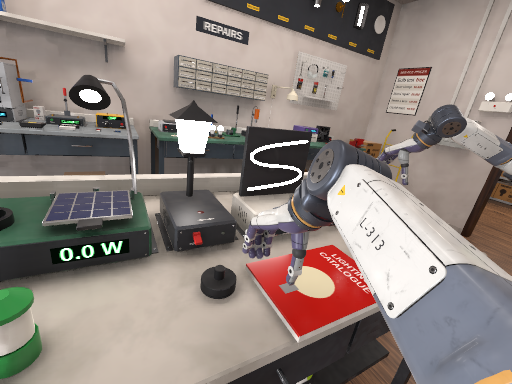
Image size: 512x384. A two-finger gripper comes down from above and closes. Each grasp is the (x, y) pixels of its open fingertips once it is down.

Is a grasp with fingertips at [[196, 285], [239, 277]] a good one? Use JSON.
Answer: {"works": true}

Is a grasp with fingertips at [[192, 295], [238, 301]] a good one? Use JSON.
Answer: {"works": false, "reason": "misses"}

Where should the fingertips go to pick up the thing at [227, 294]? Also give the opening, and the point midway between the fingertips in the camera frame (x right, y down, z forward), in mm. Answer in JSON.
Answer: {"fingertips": [[196, 280], [240, 282]], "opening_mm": 90, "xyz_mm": [-76, 181, 489]}

